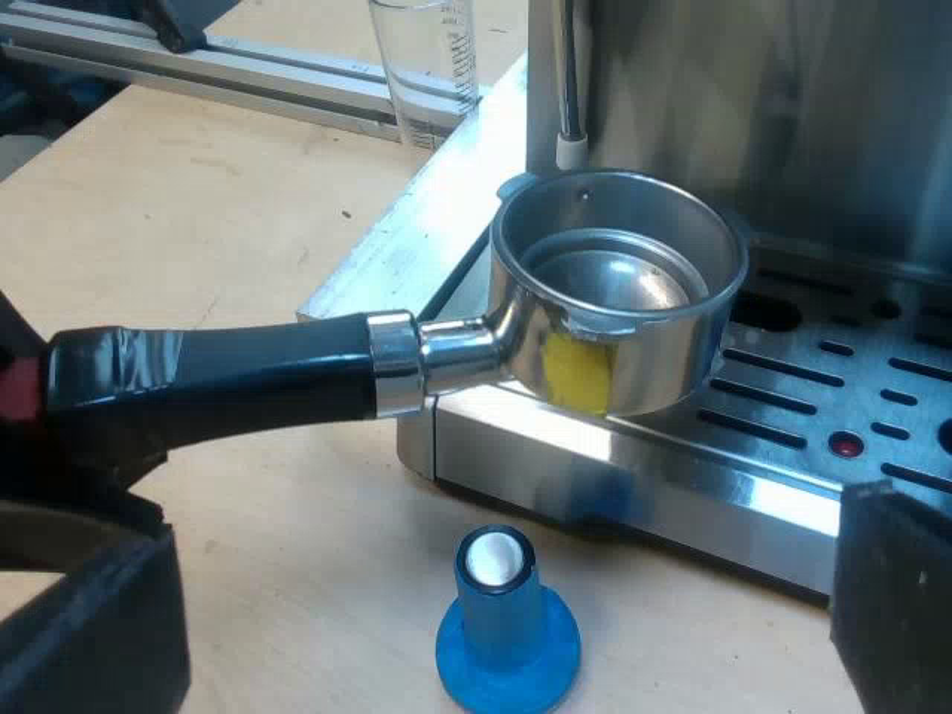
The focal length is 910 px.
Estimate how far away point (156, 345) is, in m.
0.21
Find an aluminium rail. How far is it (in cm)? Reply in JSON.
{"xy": [223, 60], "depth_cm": 57.7}
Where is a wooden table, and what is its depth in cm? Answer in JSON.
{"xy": [223, 223], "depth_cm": 51.1}
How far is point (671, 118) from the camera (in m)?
0.36
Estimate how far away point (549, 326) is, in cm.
19.9
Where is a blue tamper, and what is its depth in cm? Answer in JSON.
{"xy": [506, 619], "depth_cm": 27.7}
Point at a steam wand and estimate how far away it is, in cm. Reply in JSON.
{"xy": [565, 89], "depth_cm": 36.0}
